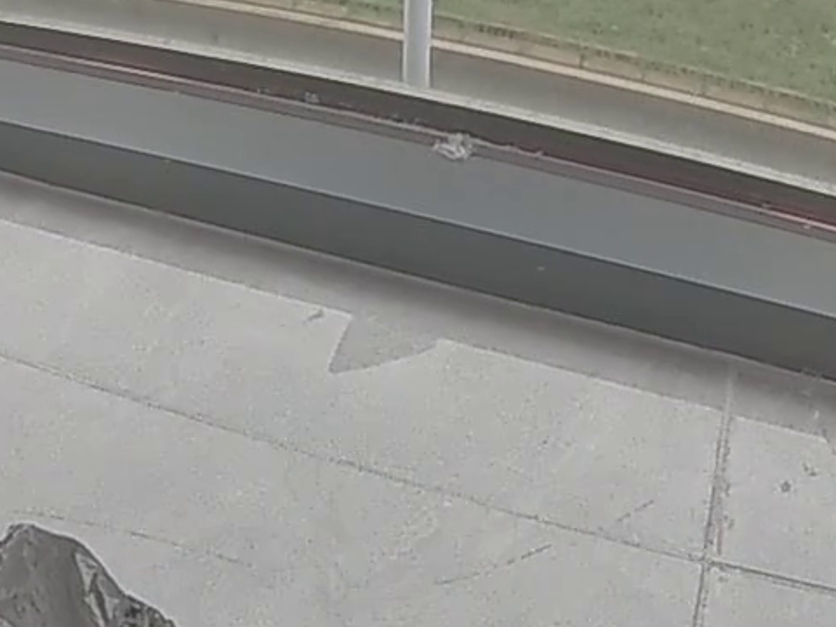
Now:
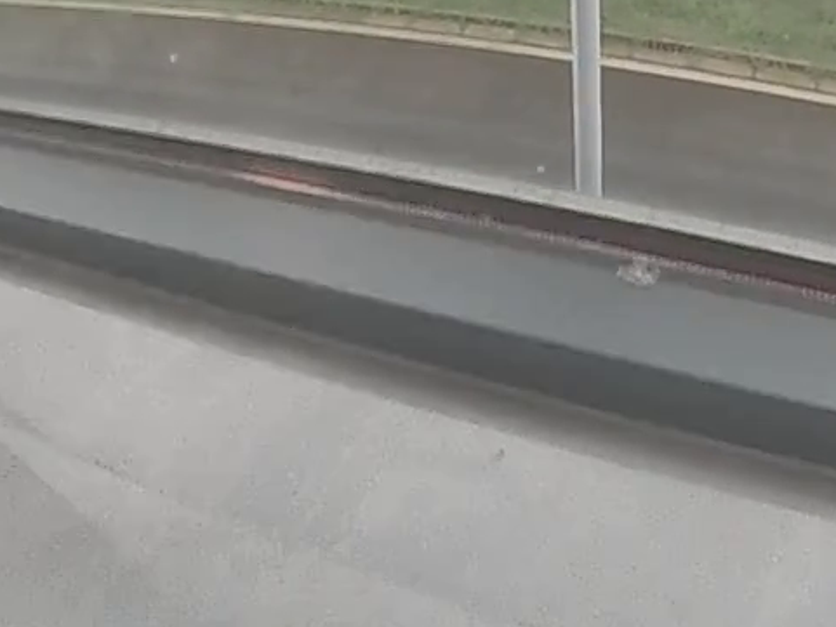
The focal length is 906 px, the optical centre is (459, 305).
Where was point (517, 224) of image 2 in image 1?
[341, 106]
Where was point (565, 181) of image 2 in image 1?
[392, 72]
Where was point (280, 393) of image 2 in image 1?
[109, 260]
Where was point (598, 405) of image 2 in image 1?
[414, 270]
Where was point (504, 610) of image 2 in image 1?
[323, 449]
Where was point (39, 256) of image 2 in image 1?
out of view
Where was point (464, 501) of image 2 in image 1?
[285, 353]
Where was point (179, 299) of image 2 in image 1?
[12, 177]
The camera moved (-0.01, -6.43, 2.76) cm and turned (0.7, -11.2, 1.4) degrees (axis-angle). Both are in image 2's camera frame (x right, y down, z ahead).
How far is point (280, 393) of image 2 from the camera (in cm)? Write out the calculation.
Match in image 1: (109, 260)
Lens distortion: too large to triangulate
Depth by eye ≈ 49.5 cm
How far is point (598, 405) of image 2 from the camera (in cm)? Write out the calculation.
Match in image 1: (414, 270)
Lens distortion: small
With the camera's turn undone = (414, 270) rotated by (-0.7, 11.2, -1.4) degrees = (591, 280)
Shift in y = 280 - 405 = -125 px
Pixels from centre = 280 - 305 = -25 px
Depth = (focal length · move down - pixels from centre · move ahead) / shift = (906 · (-6.43) - (-25) · 2.76) / (-125) = (-5825.58 - (-69)) / (-125) = -5756.58 / (-125) = 46.1 cm
